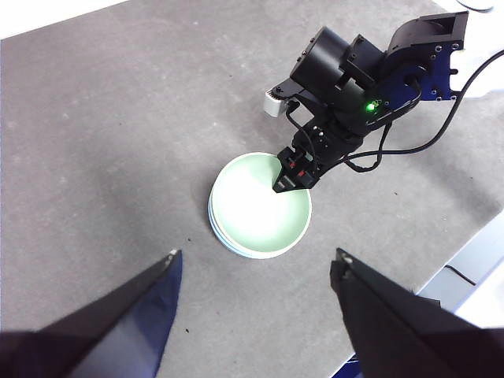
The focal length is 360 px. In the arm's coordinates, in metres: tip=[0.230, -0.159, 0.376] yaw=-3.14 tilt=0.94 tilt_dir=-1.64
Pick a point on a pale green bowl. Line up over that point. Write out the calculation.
Pale green bowl: at (263, 222)
Spot straight below the gripper: (229, 373)
Gap right in the image ≈ 0.039 m
Gap up in the image ≈ 0.191 m
Image right, in the arm's axes = (cos(yaw), sin(yaw)) = (cos(-3.14), sin(-3.14)) = (-1.000, -0.002)
Image up, in the arm's axes = (-sin(yaw), cos(yaw)) = (0.002, -1.000)
Move = gap right × image right + gap up × image up = 0.039 × (-1.000, -0.002) + 0.191 × (0.002, -1.000) = (-0.039, -0.191) m
Target = tip + move = (0.230, -0.159) + (-0.039, -0.191) = (0.191, -0.350) m
Distance to move = √((-0.039)² + (-0.191)²) = 0.195 m
Lined up already (within 0.02 m)? 0.195 ≥ 0.02, so no
